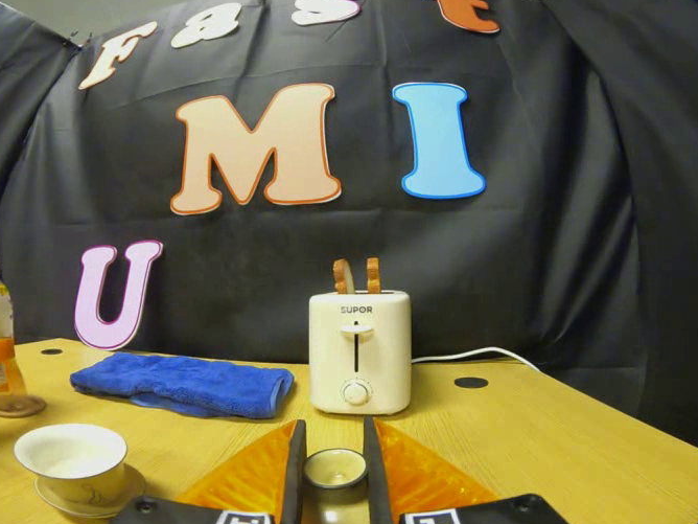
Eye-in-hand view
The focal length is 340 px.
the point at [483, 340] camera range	64.5 cm
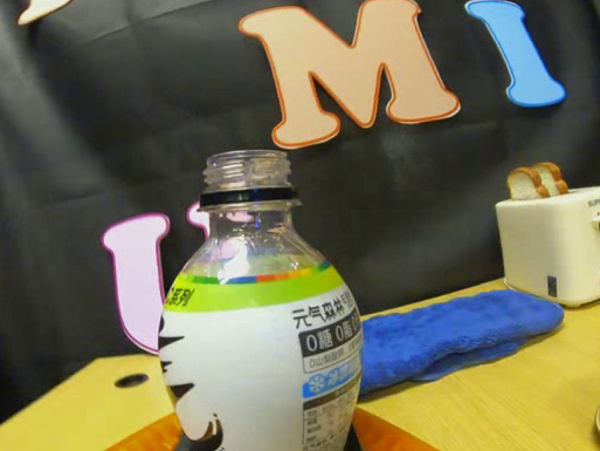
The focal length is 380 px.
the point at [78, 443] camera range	29.7 cm
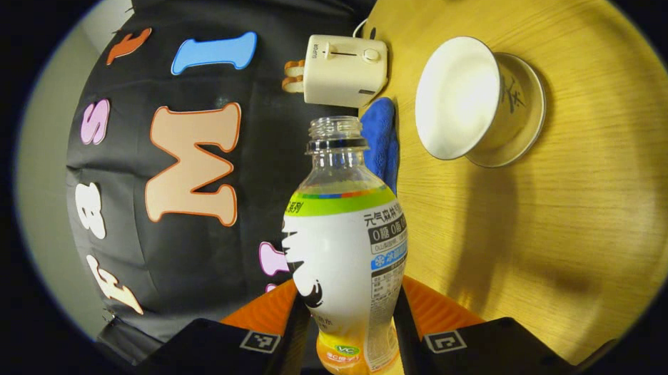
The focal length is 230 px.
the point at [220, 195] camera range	62.9 cm
